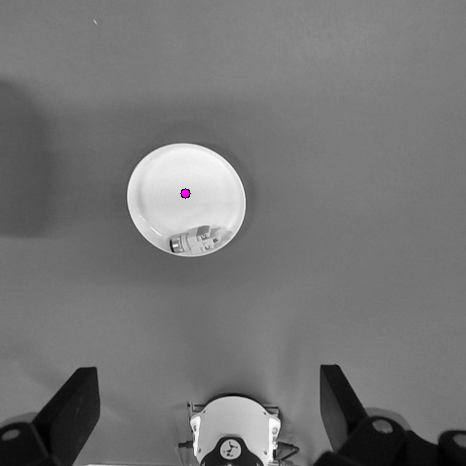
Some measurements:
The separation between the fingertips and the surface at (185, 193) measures 45 cm.
